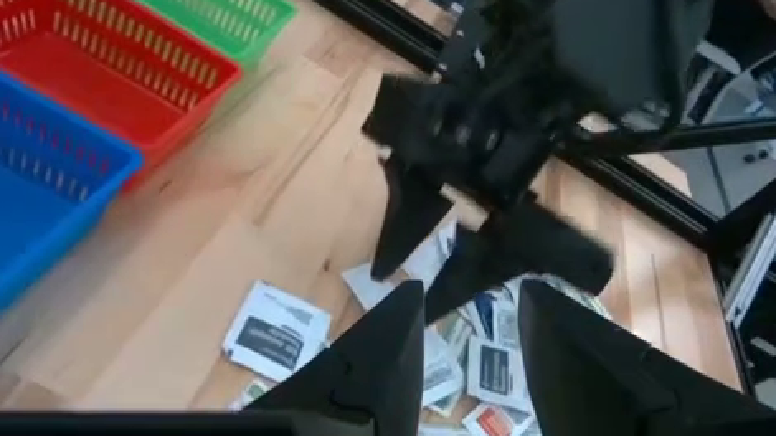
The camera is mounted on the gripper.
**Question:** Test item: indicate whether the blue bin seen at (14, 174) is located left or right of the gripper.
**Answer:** Left.

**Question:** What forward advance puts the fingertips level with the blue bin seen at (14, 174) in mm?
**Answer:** About 192 mm.

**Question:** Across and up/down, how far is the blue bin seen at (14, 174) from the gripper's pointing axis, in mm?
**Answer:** Left: 244 mm, then down: 25 mm.

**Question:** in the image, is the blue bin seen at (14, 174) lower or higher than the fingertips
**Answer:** Higher.

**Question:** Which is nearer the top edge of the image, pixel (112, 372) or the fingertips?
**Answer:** The fingertips.

